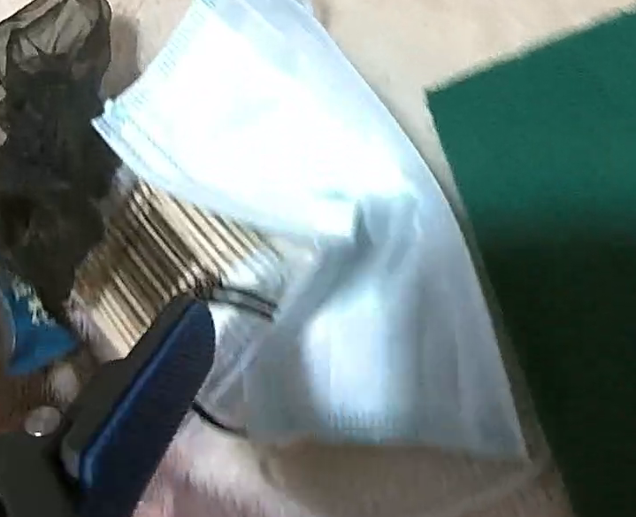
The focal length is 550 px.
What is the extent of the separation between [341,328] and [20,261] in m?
0.112

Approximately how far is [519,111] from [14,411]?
0.234m

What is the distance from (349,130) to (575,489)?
0.121 meters

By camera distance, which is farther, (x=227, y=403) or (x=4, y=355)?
(x=4, y=355)

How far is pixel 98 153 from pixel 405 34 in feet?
0.359

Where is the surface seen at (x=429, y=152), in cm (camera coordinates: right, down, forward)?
(3.4, -3.2, 16.2)

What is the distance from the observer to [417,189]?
136 mm

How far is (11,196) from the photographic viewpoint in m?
0.159

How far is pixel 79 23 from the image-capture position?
17.4 centimetres

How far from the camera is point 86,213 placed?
0.549ft

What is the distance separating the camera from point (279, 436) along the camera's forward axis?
0.573 feet

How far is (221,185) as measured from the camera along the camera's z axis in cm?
15.8

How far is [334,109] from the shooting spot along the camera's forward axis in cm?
14.8

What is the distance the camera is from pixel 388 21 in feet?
0.561

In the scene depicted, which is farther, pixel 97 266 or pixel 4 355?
pixel 4 355

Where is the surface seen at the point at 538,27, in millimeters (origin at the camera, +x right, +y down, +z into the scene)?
(69, -74, 153)

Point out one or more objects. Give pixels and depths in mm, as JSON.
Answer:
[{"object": "face mask", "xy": [344, 230], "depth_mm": 137}]

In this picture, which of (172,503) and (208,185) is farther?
(172,503)
